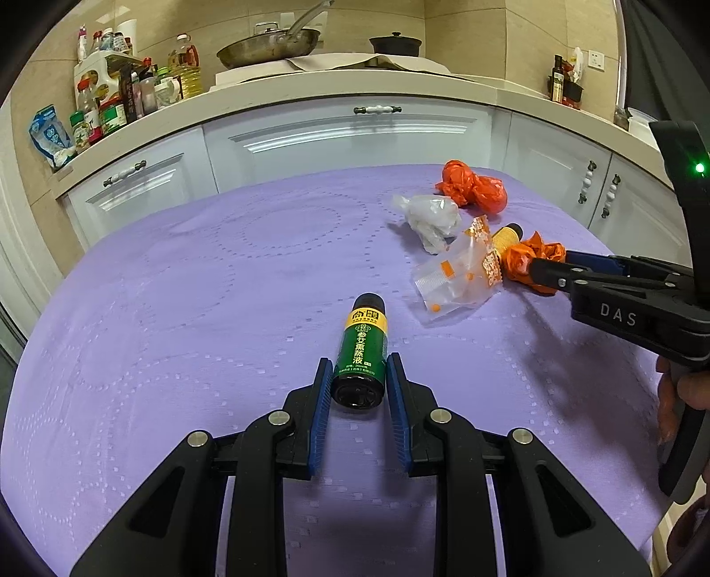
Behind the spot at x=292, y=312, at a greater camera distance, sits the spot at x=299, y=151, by 37 centimetres.
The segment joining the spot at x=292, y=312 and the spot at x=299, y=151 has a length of 51 centimetres.
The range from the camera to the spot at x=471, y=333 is 16 centimetres.
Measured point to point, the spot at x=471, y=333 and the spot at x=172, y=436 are 19 centimetres apart.
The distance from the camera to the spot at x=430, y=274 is 16 centimetres.
